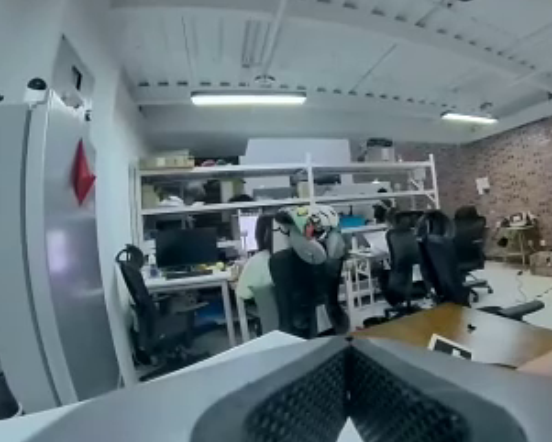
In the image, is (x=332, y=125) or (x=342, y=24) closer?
(x=342, y=24)

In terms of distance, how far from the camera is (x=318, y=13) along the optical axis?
1825 mm

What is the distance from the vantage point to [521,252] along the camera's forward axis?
10.840ft

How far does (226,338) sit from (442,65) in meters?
3.930

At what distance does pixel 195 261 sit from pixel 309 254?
1766mm

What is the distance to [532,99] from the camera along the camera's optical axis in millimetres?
2948

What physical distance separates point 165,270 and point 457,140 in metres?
4.884

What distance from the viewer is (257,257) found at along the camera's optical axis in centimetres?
179.8

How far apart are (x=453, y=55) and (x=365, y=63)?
98.2 cm

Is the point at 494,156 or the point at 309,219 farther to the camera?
the point at 494,156

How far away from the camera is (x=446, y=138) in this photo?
4.074 metres

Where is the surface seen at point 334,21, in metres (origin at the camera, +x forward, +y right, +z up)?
(1.850, 0.393, 1.578)

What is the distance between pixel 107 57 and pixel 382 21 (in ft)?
7.067

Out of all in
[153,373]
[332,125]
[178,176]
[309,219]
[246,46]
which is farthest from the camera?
[332,125]

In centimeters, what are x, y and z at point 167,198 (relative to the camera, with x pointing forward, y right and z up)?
(311.2, -120.8, 23.5)

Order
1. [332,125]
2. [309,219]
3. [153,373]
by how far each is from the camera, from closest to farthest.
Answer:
1. [309,219]
2. [153,373]
3. [332,125]

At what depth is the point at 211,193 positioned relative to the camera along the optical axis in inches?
149.34

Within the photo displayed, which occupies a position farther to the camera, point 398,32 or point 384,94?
point 384,94

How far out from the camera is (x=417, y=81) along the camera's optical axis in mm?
3041

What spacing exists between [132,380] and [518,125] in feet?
18.633

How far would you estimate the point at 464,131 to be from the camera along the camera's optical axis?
4124 millimetres

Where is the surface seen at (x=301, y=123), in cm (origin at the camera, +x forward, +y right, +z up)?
(369.1, 32.2, 134.1)

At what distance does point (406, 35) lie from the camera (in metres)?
1.962
